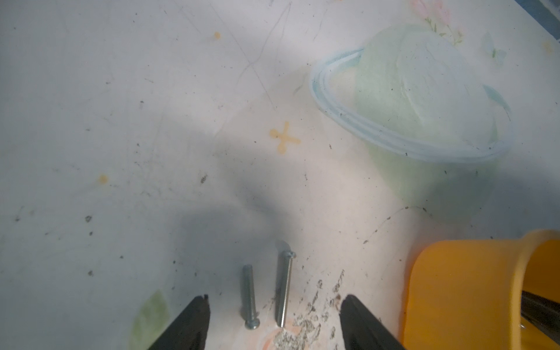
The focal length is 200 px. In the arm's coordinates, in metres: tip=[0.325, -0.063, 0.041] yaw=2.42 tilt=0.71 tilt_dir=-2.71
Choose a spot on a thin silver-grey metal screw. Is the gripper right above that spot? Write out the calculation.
Thin silver-grey metal screw: pixel (251, 321)
Where the gripper would land: (258, 280)
Error right in the picture ≈ -0.004 m
Error up in the picture ≈ -0.021 m
Picture right, in the arm's axes = (cos(yaw), sin(yaw)) = (cos(2.42), sin(2.42)) = (-0.751, 0.661)
Picture up, in the arm's axes = (-sin(yaw), cos(yaw)) = (-0.661, -0.751)
Move = error right * picture right + error up * picture up = -0.004 * (-0.751, 0.661) + (-0.021) * (-0.661, -0.751) = (0.017, 0.013) m
Goal = tip + move = (0.325, -0.063) + (0.017, 0.013) = (0.342, -0.050) m
Length of the move = sqrt(0.017^2 + 0.013^2) = 0.021 m
Lined up (within 0.02 m)? 0.021 >= 0.02, so no
